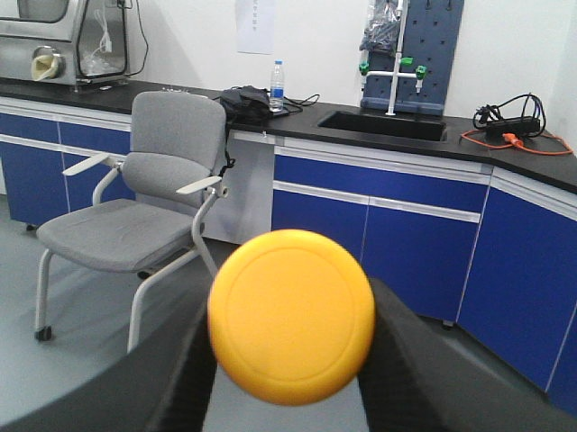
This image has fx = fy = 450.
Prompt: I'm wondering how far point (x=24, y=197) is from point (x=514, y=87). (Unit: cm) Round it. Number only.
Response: 249

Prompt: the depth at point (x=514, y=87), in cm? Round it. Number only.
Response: 211

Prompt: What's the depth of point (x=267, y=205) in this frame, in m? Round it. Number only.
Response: 2.17

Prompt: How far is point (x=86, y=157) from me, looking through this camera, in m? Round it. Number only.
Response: 2.11

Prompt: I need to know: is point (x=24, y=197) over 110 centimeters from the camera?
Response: yes

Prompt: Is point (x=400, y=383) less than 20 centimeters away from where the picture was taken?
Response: yes

